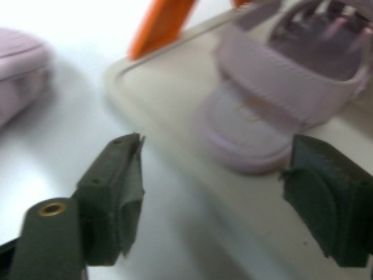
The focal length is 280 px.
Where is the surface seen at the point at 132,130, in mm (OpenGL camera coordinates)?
(-31, 6, -164)

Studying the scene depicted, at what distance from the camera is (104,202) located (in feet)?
0.223

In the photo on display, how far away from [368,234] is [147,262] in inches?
3.40

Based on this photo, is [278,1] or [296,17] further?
[296,17]

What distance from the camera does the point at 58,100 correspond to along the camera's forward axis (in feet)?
0.563

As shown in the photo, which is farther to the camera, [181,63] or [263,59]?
[181,63]

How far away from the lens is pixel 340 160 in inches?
3.13

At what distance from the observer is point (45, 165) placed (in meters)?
0.145

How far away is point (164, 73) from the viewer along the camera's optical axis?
0.182 metres

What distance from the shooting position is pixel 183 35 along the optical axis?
0.208m

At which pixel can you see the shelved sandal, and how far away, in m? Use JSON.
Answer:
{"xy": [288, 89], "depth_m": 0.111}

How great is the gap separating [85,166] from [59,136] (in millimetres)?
25

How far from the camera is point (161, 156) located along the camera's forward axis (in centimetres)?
15.4

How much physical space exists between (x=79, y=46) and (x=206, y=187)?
142mm

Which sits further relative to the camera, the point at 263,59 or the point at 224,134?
the point at 224,134

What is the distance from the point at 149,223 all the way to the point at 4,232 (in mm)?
63

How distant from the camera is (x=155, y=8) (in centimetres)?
17.1

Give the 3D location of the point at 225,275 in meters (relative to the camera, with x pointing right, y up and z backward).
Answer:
(0.017, -0.058, -0.123)
